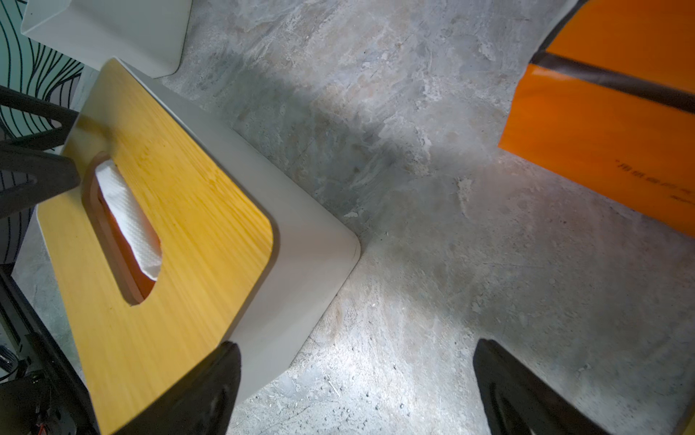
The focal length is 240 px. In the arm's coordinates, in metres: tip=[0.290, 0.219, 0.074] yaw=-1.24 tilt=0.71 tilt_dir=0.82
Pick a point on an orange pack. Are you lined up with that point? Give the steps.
Orange pack: at (602, 120)
Going straight down, the gripper lands at: (395, 313)
Offset right in the picture ≈ 0.088 m
Offset up in the picture ≈ 0.080 m
Picture right, in the arm's axes = (cos(yaw), sin(yaw)) = (cos(-1.24), sin(-1.24)) = (0.325, -0.946)
Picture up, in the arm's axes = (-sin(yaw), cos(yaw)) = (0.946, 0.325)
Move = offset right × picture right + offset up × picture up = 0.088 × (0.325, -0.946) + 0.080 × (0.946, 0.325) = (0.104, -0.057) m
New position = tip + move = (0.290, 0.219) + (0.104, -0.057) = (0.394, 0.162) m
Length of the move = √(0.104² + (-0.057)²) = 0.119 m
Lined up (within 0.02 m)? 0.119 ≥ 0.02, so no
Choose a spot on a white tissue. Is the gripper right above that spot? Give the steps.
White tissue: at (134, 224)
Going straight down, the gripper lands at: (395, 313)
Offset right in the picture ≈ -0.135 m
Offset up in the picture ≈ 0.051 m
Picture right, in the arm's axes = (cos(yaw), sin(yaw)) = (cos(-1.24), sin(-1.24)) = (0.325, -0.946)
Picture up, in the arm's axes = (-sin(yaw), cos(yaw)) = (0.946, 0.325)
Move = offset right × picture right + offset up × picture up = -0.135 × (0.325, -0.946) + 0.051 × (0.946, 0.325) = (0.004, 0.144) m
New position = tip + move = (0.290, 0.219) + (0.004, 0.144) = (0.294, 0.363) m
Length of the move = √(0.004² + 0.144²) = 0.144 m
Lined up (within 0.02 m)? 0.144 ≥ 0.02, so no
